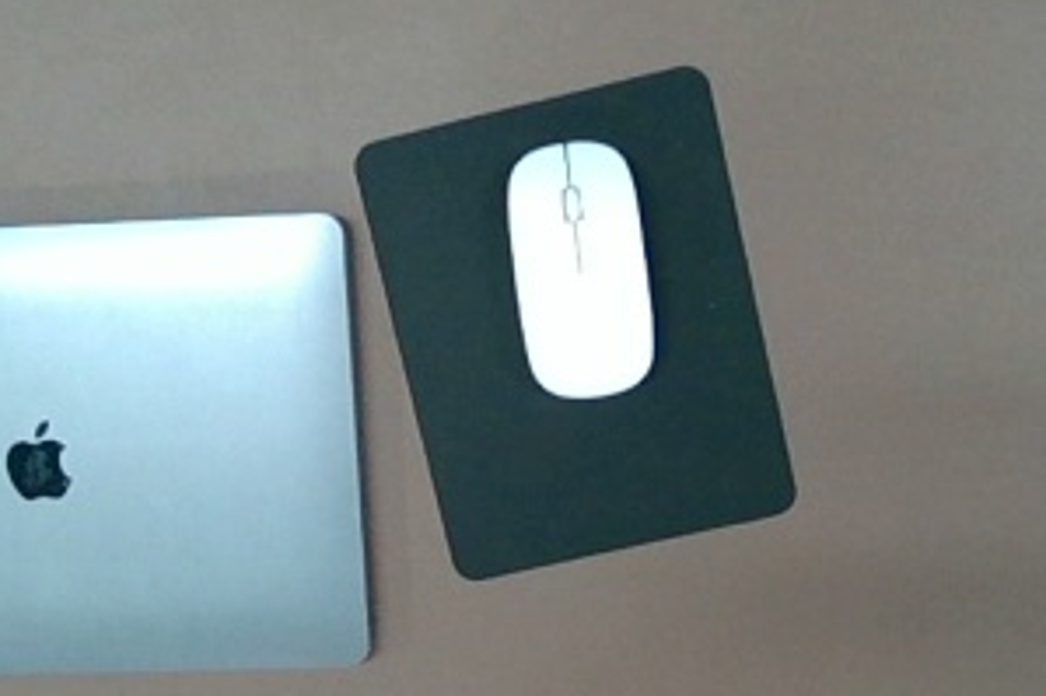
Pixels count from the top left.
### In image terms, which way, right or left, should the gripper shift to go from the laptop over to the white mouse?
right

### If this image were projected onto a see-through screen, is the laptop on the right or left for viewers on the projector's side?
left

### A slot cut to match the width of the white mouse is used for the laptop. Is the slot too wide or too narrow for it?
too narrow

